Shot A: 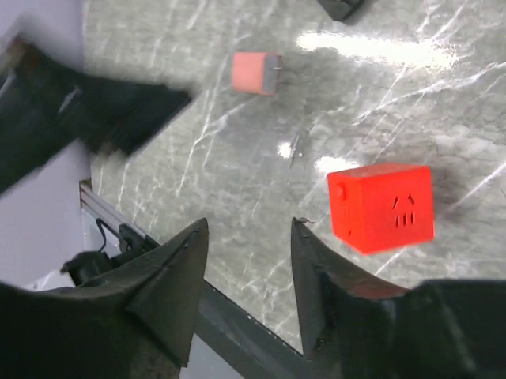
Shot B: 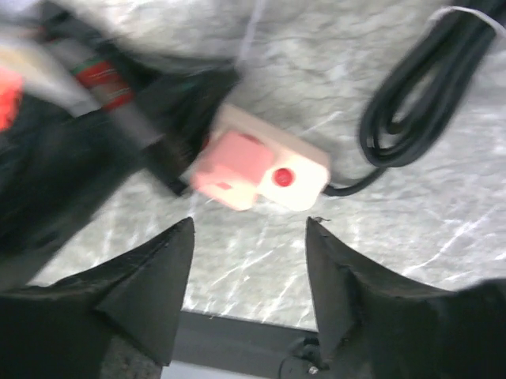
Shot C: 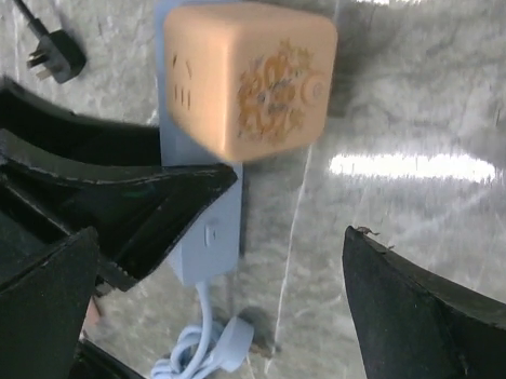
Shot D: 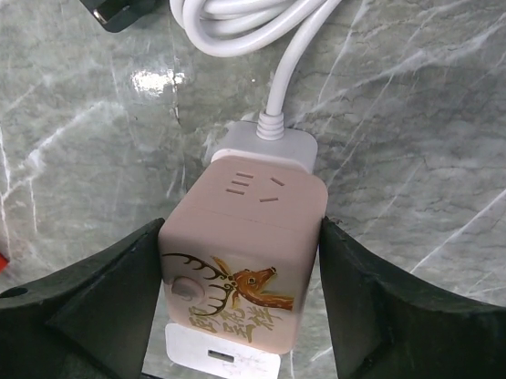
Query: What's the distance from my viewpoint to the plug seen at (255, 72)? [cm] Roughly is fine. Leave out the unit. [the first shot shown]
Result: 32
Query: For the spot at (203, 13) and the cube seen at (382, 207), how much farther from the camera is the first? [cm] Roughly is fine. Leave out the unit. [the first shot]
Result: 16
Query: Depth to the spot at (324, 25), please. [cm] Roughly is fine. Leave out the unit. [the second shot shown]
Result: 21
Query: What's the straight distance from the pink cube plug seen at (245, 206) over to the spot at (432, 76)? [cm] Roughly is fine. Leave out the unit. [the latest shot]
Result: 10
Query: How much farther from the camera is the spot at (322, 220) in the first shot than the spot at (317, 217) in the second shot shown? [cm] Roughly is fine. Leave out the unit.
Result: 5
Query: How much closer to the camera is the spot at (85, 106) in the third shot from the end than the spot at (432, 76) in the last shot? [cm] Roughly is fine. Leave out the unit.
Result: 4
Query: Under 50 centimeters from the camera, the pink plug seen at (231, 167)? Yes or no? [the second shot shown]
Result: yes
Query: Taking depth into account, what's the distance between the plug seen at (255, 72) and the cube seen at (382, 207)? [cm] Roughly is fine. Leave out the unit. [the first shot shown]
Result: 19
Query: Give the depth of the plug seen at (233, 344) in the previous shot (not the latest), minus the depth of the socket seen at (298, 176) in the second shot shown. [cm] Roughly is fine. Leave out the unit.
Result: 6
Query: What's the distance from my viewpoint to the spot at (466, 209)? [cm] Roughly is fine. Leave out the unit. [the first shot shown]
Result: 25
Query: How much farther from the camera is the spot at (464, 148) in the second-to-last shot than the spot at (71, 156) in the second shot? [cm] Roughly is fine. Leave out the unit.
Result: 4
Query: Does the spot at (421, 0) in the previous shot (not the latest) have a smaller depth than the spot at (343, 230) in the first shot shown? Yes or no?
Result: yes
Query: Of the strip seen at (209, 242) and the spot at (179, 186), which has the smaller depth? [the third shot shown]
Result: spot at (179, 186)
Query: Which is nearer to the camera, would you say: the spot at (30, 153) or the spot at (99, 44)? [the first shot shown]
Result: spot at (30, 153)
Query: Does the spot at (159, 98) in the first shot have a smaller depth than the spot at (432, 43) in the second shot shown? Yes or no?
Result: no
